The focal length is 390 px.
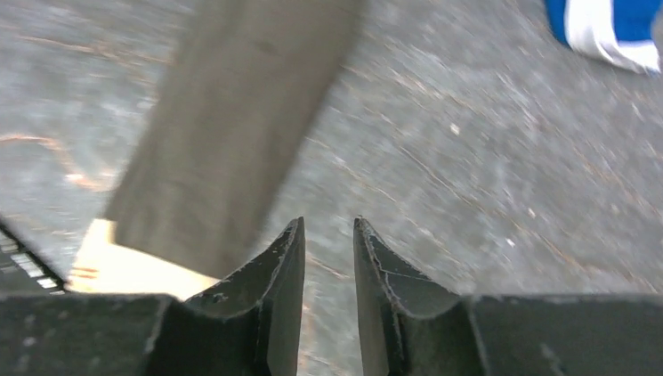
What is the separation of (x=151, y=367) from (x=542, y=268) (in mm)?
260

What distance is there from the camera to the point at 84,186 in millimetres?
225

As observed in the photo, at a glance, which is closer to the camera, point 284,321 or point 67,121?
point 284,321

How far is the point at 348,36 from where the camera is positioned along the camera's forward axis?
24.7 cm

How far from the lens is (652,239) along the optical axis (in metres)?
0.25

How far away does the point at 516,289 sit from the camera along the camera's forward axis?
23.9 cm

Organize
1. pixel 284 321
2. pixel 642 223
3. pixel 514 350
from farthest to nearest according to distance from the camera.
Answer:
1. pixel 642 223
2. pixel 284 321
3. pixel 514 350

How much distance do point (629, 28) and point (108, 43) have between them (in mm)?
336

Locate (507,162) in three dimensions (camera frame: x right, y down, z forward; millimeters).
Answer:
(114, -16, 247)

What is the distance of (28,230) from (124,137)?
0.07 metres

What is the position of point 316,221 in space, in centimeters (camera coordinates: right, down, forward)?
(-0.9, 2.0, 23.4)

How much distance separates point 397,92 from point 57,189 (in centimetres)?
21.3

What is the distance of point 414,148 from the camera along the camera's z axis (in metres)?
0.24

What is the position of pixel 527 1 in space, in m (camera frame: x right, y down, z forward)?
(0.135, -0.128, 0.260)

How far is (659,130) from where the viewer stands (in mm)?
258

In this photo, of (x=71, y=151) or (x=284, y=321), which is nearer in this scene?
(x=284, y=321)

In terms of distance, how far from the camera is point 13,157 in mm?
224

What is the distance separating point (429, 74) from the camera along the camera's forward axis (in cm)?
24.9

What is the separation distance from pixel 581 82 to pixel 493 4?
8.0 cm

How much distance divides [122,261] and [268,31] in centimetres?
16.5

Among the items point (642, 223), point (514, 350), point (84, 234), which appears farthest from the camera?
point (642, 223)

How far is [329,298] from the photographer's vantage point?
0.23 m

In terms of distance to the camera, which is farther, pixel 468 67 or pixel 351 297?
pixel 468 67
